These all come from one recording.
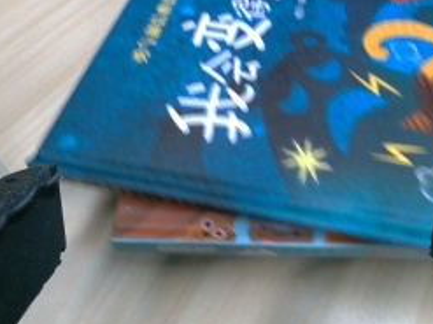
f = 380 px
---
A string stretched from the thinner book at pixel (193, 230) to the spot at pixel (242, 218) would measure 1.8 centimetres.
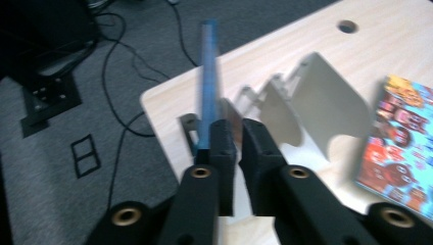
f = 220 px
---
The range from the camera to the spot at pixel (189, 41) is 141.9 centimetres.
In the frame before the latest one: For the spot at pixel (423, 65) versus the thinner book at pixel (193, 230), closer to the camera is the thinner book at pixel (193, 230).
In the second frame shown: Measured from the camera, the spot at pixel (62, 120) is 121.4 centimetres away.
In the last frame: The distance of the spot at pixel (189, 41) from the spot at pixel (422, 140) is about 128.2 centimetres.
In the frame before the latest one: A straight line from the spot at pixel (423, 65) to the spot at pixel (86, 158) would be 15.3 centimetres long.
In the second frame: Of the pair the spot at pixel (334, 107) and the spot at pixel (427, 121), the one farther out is the spot at pixel (427, 121).
